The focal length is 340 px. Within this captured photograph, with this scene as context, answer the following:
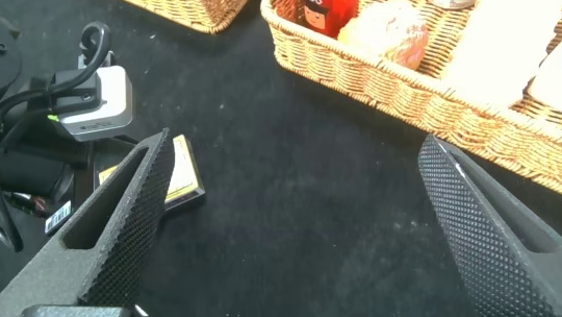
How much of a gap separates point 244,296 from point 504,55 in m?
0.286

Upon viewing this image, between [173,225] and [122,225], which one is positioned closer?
[122,225]

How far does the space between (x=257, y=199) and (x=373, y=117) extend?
13.4 cm

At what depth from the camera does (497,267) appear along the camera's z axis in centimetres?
7.9

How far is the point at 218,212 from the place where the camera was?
0.314 meters

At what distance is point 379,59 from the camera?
0.873 ft

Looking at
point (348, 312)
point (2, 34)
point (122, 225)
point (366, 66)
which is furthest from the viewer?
point (366, 66)

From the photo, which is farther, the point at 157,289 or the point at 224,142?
the point at 224,142

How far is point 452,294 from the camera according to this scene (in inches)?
9.87

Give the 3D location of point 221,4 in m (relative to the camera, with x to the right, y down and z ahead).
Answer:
(-0.070, -0.179, 0.391)

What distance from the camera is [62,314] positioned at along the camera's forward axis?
6.1 centimetres

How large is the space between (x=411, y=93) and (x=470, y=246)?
0.668 feet

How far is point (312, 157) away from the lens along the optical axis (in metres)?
0.319

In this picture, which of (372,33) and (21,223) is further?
(21,223)

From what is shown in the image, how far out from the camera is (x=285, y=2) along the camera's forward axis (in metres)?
0.337

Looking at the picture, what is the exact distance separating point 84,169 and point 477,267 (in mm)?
257

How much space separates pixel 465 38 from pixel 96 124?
293 millimetres

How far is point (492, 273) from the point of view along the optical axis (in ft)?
0.265

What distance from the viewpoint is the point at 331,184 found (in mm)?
305

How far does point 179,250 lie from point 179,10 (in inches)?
11.07

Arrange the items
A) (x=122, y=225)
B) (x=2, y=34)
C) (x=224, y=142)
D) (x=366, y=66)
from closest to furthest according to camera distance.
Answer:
(x=122, y=225)
(x=2, y=34)
(x=366, y=66)
(x=224, y=142)

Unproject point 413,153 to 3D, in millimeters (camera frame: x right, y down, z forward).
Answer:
(117, -4, 301)

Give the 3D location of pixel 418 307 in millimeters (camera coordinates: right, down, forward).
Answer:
(102, 110, 252)
